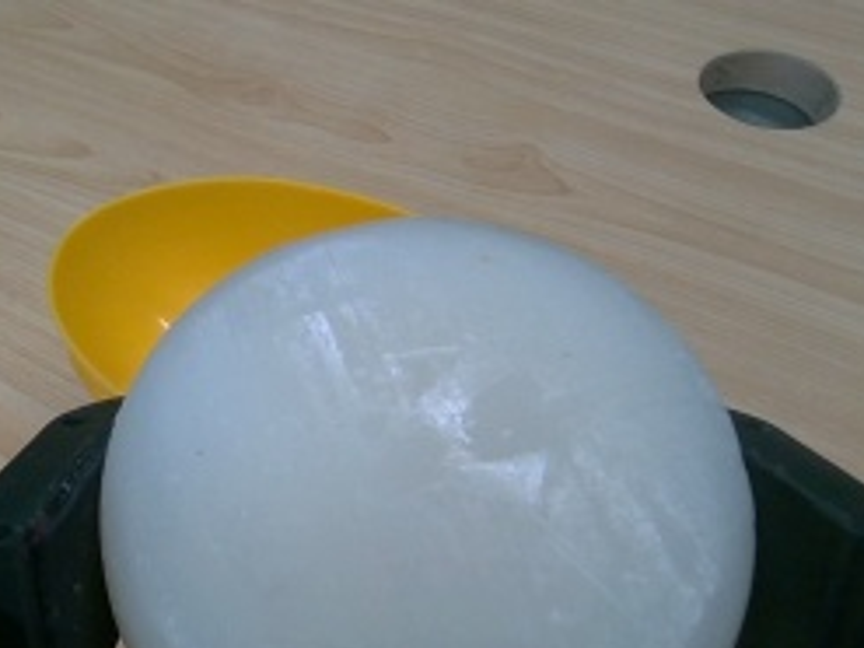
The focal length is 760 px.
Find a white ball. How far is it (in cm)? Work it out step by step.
Position in the image: (428, 499)
Endpoints: (103, 528), (750, 528)
Size in the image = 750 − 103 = 647 px
Actual size ≈ 6.5 cm
Depth = focal length × actual size / size in the image = 760 × 6.5 / 647 = 7.6 cm
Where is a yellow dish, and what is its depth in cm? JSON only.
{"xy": [152, 250], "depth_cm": 19.0}
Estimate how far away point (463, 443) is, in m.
0.073
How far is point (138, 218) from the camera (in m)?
0.186
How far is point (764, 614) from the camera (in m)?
0.081
